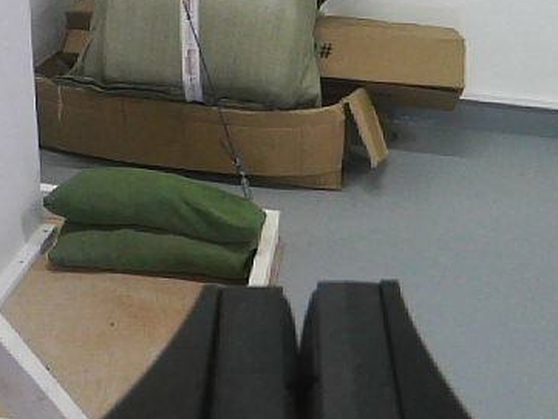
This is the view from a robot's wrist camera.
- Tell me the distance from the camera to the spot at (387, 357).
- 10 centimetres
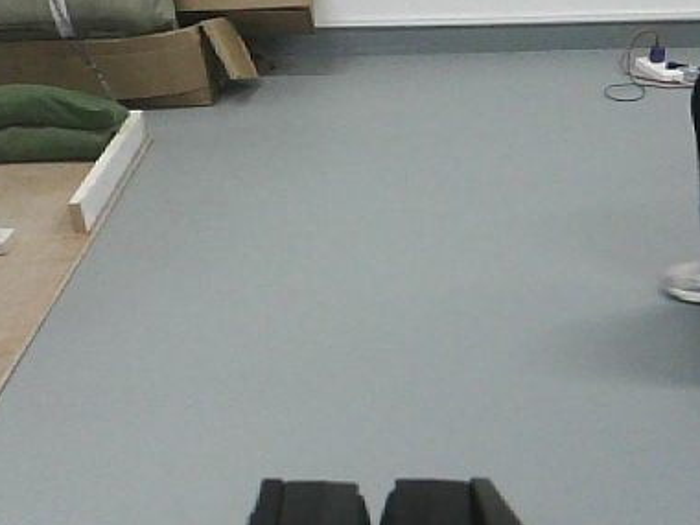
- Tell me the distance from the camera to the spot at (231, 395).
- 166 centimetres
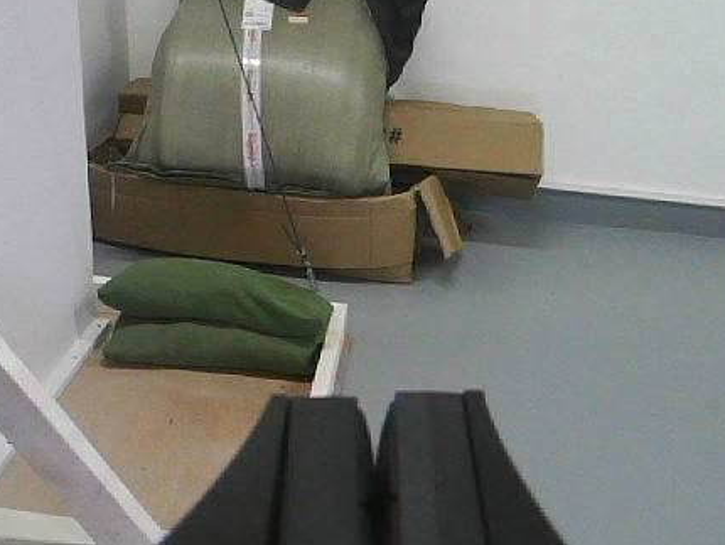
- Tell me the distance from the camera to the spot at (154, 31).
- 252 centimetres
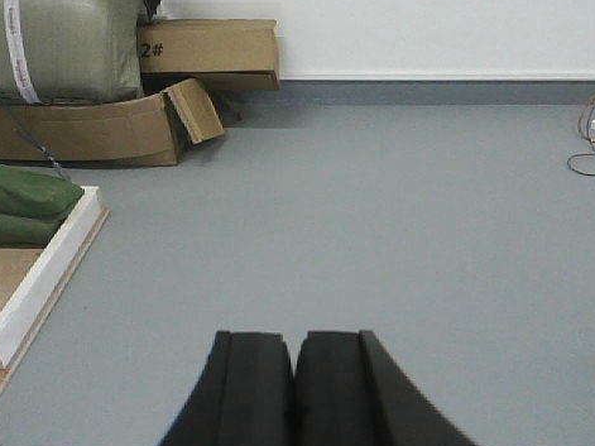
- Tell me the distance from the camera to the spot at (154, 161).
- 214 centimetres
